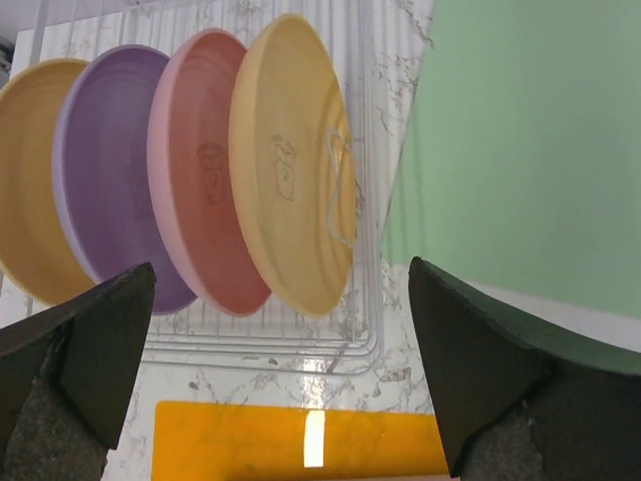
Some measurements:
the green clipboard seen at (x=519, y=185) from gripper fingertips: 29.6cm.
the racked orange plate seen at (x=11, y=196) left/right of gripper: Left.
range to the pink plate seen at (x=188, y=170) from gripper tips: 13.3cm.
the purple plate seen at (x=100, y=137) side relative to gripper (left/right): Left.
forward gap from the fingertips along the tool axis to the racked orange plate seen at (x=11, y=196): 13.4cm.
